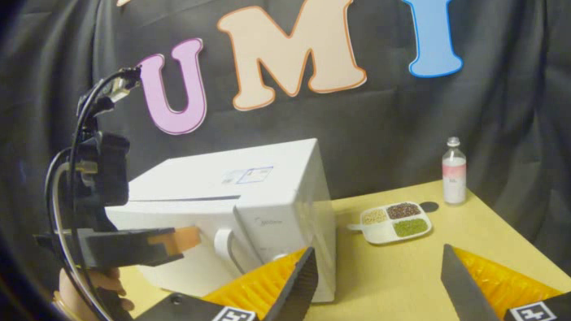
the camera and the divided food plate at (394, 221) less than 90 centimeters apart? Yes.
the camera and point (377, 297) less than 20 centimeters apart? No.
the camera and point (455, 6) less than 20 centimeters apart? No.
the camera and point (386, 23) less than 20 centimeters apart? No.
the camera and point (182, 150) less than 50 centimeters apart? No.
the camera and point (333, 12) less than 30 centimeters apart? No.
